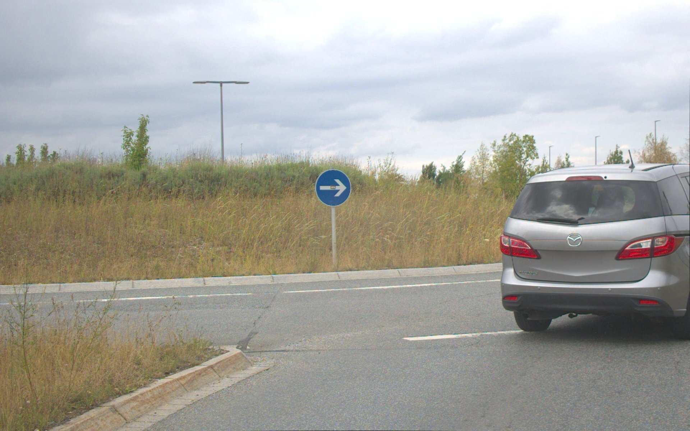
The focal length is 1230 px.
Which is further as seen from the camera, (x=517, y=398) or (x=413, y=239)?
(x=413, y=239)

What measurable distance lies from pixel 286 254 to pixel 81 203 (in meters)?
4.37

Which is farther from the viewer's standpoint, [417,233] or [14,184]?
[14,184]

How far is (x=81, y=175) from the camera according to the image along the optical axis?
2497 cm

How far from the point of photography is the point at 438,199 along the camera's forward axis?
1070 inches

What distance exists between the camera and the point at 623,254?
10464 millimetres

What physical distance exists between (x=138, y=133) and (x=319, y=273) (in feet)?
36.3

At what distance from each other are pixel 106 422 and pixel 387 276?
11.2 metres

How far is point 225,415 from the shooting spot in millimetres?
8123

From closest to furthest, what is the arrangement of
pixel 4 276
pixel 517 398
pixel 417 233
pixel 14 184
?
pixel 517 398
pixel 4 276
pixel 417 233
pixel 14 184

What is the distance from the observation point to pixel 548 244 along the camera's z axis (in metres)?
10.8

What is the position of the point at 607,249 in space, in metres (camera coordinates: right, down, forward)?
(2.26, 0.33, 10.52)

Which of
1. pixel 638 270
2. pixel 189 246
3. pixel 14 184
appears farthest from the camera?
pixel 14 184

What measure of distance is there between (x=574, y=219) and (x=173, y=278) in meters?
8.46

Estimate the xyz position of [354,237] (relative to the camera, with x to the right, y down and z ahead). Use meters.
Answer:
(0.20, 0.46, 22.04)

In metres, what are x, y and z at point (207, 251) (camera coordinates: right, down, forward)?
(-2.29, 0.68, 20.80)

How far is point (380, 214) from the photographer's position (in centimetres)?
2344

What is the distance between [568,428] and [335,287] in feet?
31.3

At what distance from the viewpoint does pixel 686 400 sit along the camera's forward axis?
27.8 ft

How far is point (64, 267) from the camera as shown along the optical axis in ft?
61.7

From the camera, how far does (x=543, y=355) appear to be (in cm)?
1057

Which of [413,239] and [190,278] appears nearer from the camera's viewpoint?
[190,278]

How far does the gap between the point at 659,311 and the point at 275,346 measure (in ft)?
11.2
